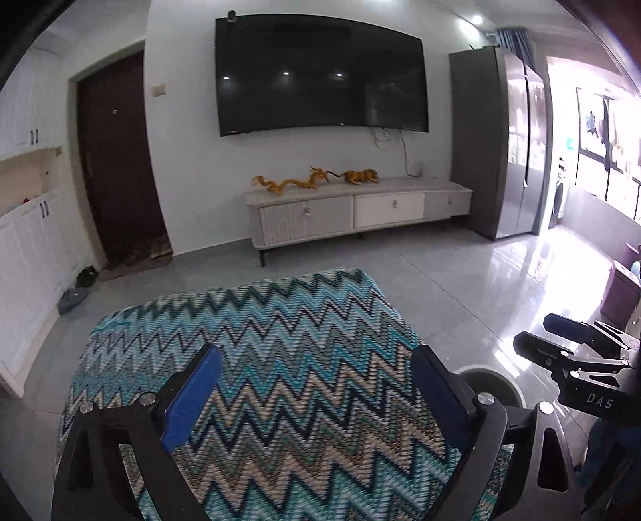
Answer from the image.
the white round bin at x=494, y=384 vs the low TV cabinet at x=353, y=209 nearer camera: the white round bin
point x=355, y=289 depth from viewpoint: 45cm
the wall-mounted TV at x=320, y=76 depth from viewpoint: 119cm
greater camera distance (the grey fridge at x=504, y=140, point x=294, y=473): the grey fridge at x=504, y=140
